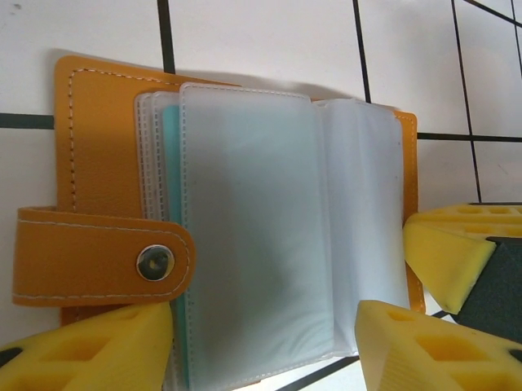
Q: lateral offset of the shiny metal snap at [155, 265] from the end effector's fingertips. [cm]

2.8 cm to the left

